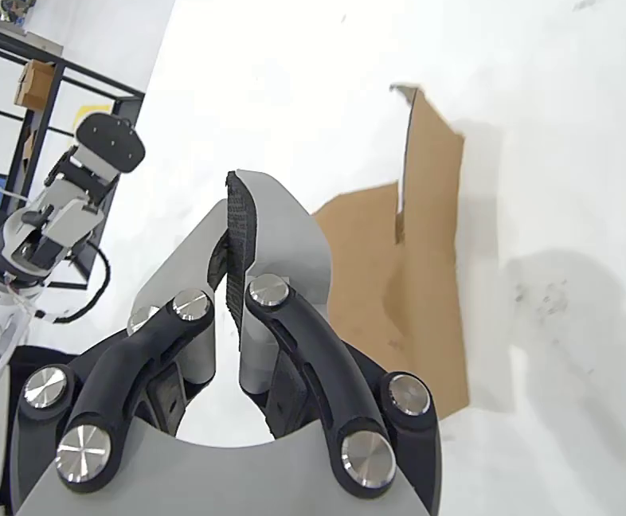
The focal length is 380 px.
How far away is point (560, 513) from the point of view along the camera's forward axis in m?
0.210

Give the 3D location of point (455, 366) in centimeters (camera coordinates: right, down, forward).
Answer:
(7.6, 6.0, 23.9)

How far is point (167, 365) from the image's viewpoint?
0.258 feet

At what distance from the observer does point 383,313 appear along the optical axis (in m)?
0.263

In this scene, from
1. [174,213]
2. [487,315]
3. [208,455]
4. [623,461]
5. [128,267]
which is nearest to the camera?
[208,455]

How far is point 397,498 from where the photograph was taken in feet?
0.216

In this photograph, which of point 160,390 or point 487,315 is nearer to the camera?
point 160,390

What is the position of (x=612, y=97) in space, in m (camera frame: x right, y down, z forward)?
(0.153, -0.081, 0.202)

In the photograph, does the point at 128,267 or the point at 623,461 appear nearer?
the point at 623,461

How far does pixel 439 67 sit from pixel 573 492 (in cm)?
24.8

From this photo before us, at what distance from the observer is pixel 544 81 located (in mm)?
222

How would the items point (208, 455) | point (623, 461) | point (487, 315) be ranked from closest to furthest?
point (208, 455), point (623, 461), point (487, 315)

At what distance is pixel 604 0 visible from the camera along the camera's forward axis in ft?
0.667

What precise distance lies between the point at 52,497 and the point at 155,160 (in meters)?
0.531

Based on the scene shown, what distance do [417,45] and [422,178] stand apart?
11.7 cm

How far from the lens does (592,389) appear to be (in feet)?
0.676

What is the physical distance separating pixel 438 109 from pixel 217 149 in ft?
0.837

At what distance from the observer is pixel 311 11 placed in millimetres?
343

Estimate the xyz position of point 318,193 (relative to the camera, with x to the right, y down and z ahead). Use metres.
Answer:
(0.001, -0.052, 0.322)

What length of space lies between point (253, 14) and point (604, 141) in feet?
1.205

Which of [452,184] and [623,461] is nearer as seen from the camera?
[623,461]

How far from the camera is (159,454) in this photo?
0.062m

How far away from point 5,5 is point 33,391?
203.11 inches
